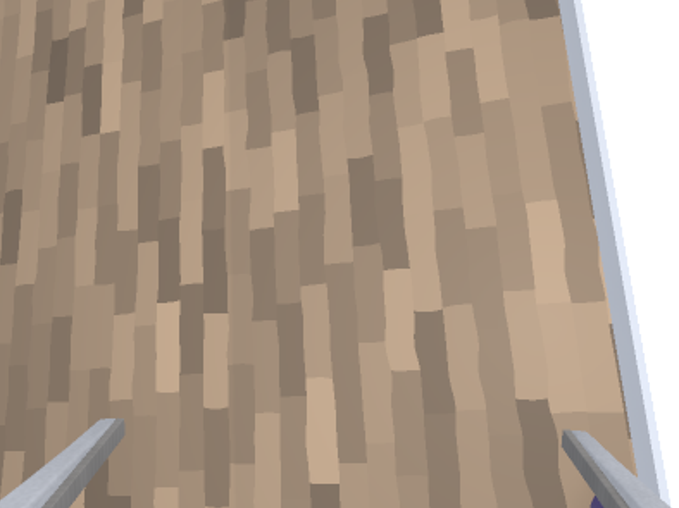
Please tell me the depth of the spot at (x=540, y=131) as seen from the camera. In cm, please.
100.0 cm
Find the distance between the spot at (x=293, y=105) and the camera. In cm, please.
115.6 cm
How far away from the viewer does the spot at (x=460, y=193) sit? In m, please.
1.026 m
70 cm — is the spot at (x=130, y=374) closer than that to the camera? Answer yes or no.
No
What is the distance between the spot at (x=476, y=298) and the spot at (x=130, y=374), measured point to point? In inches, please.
29.8 in
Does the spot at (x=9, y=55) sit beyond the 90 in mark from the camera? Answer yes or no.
No
